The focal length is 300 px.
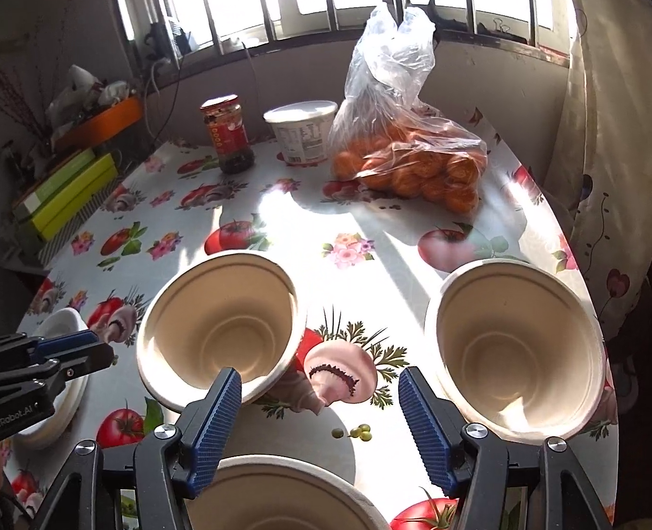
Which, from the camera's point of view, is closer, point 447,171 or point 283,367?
point 283,367

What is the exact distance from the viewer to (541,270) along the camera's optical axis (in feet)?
0.570

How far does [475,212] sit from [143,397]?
0.396 meters

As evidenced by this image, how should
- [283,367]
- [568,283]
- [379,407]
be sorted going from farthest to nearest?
[568,283], [379,407], [283,367]

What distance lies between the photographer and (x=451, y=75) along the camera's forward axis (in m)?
0.461

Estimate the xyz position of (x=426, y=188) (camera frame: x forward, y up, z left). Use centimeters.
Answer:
(32.8, 9.3, -11.9)

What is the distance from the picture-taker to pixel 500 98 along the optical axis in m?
0.456

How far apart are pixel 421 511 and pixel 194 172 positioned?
633mm

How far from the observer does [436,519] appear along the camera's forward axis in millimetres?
114

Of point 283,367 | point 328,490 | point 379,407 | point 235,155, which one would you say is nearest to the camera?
point 328,490

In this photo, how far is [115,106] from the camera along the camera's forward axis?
0.541 meters

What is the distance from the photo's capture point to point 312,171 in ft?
1.448

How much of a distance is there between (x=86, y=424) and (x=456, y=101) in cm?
75.4

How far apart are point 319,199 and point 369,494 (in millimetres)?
325

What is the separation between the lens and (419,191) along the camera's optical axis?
338mm

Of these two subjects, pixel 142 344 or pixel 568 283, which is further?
pixel 568 283

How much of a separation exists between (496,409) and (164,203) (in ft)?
1.778

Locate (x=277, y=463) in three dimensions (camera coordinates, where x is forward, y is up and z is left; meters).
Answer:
(0.118, -0.096, 0.023)

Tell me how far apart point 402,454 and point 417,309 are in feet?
0.379

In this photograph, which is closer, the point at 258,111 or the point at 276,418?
the point at 276,418

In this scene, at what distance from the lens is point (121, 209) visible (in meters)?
0.485

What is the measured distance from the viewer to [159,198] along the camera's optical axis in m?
0.483

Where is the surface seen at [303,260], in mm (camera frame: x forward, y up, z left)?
(291, 4, 22)
